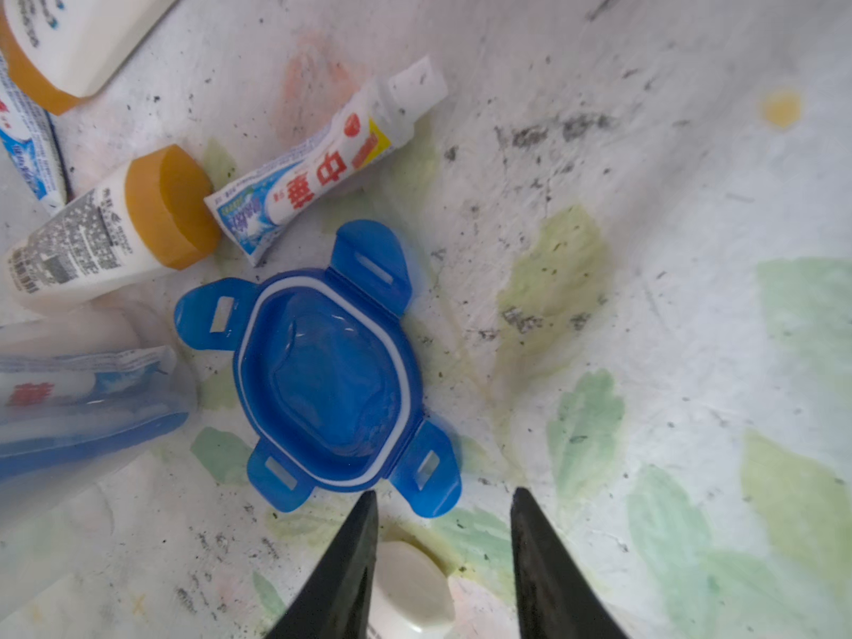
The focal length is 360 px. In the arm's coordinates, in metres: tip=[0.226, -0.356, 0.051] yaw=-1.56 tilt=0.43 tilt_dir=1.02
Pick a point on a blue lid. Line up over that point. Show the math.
Blue lid: pixel (326, 374)
Where the gripper would land: (482, 441)
Error right in the picture ≈ -0.064 m
Error up in the picture ≈ 0.015 m
Picture right, in the arm's axes = (cos(yaw), sin(yaw)) = (cos(-1.56), sin(-1.56)) = (0.011, -1.000)
Picture up, in the arm's axes = (-sin(yaw), cos(yaw)) = (1.000, 0.011)
Move = error right * picture right + error up * picture up = -0.064 * (0.011, -1.000) + 0.015 * (1.000, 0.011) = (0.014, 0.064) m
New position = tip + move = (0.226, -0.356) + (0.014, 0.064) = (0.240, -0.292) m
Distance to move = sqrt(0.014^2 + 0.064^2) = 0.066 m
Lined up already (within 0.02 m)? 0.066 >= 0.02, so no
